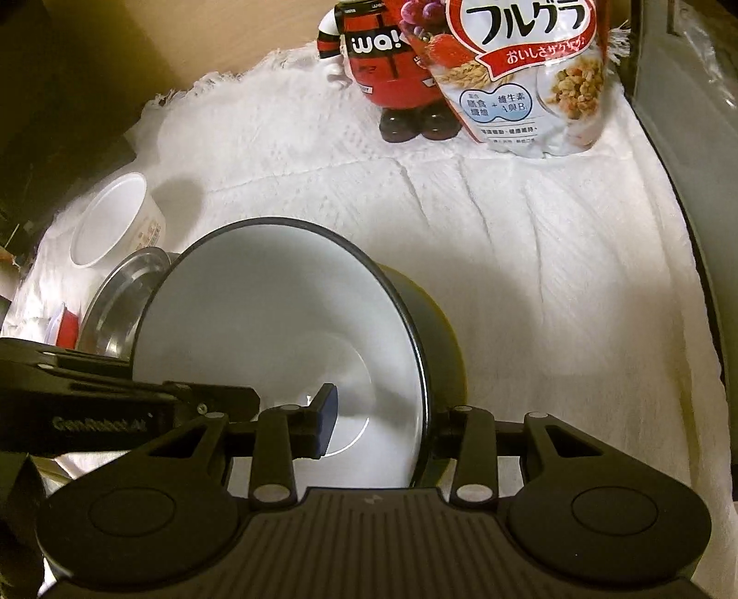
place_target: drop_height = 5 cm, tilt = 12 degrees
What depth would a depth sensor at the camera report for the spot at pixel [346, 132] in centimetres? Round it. 35 centimetres.
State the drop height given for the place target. The drop height for the place target is 5 cm.
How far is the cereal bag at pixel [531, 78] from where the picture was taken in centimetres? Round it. 20 centimetres.
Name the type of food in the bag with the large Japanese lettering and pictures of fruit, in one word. Cereal
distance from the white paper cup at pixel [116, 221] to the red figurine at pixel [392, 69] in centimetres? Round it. 42 centimetres.
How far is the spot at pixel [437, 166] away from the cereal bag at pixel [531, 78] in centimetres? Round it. 12 centimetres.
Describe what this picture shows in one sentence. A black gripper holds a white, dark-rimmed dish above a surface covered with white cloth, with a cup, a metal dish, a red figure and a bag of food around it.
